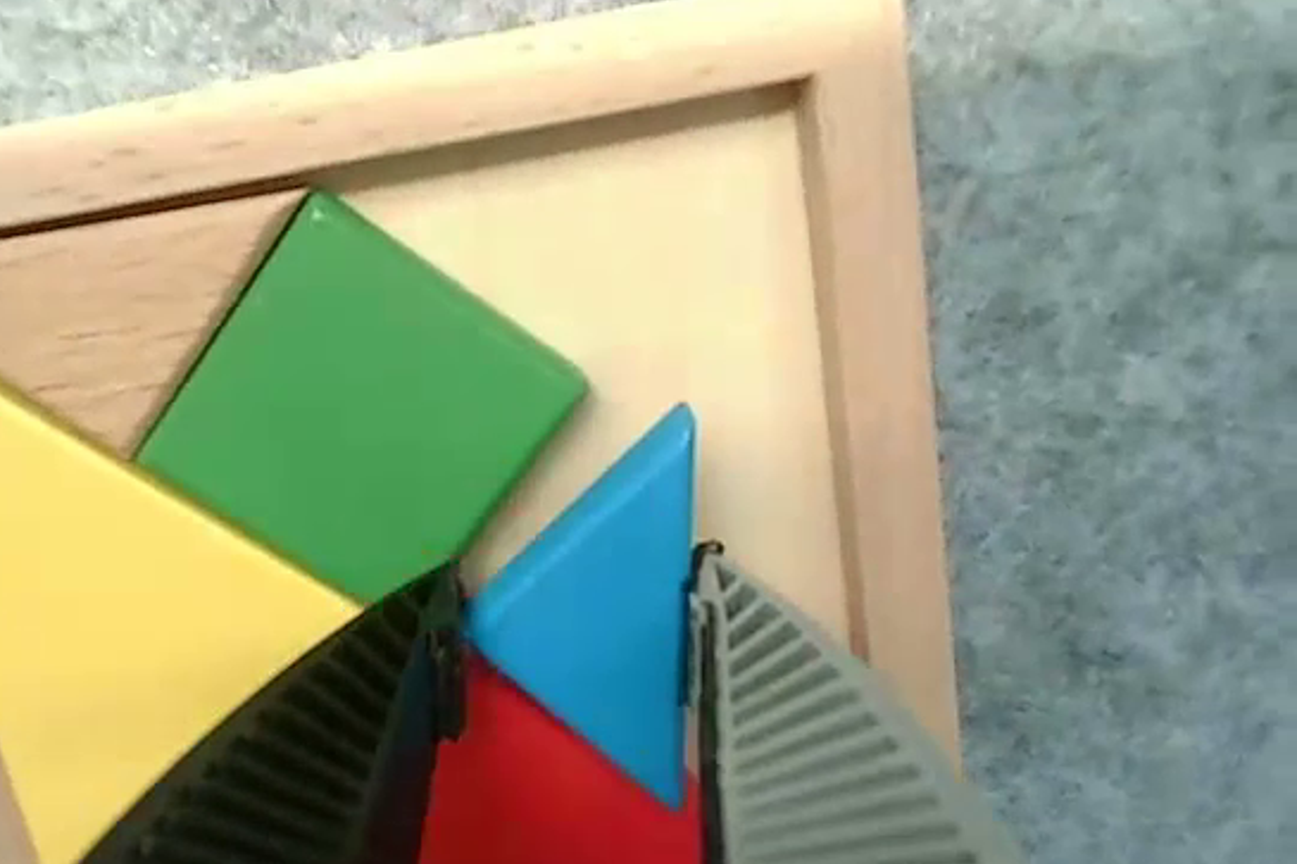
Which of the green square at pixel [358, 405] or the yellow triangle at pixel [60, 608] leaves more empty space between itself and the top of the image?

the yellow triangle

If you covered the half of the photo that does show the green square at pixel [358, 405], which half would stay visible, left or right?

right

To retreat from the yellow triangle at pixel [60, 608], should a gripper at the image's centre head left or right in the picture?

right

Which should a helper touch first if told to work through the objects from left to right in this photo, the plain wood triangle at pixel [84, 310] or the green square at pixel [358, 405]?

the plain wood triangle

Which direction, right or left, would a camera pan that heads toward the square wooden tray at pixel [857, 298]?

right

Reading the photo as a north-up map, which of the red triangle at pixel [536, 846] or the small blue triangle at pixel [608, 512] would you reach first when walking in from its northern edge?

the small blue triangle

